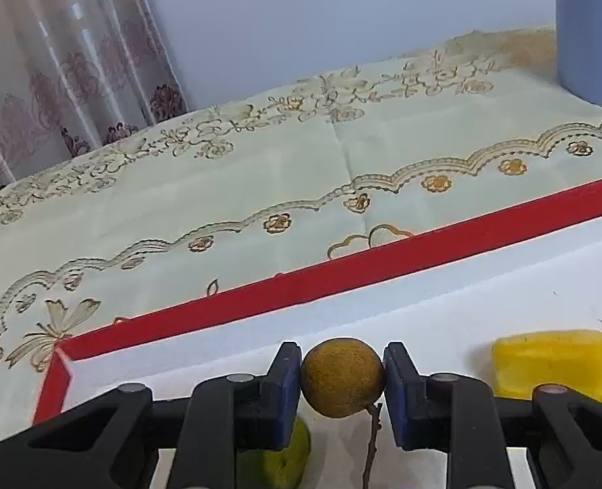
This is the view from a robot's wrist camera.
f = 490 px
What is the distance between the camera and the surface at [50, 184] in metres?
0.493m, roughly.
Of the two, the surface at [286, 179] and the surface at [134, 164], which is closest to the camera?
The surface at [286, 179] is nearer.
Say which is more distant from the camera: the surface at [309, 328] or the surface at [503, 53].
The more distant is the surface at [503, 53].
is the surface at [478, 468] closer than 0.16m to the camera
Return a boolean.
true
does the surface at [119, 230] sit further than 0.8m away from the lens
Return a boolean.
false
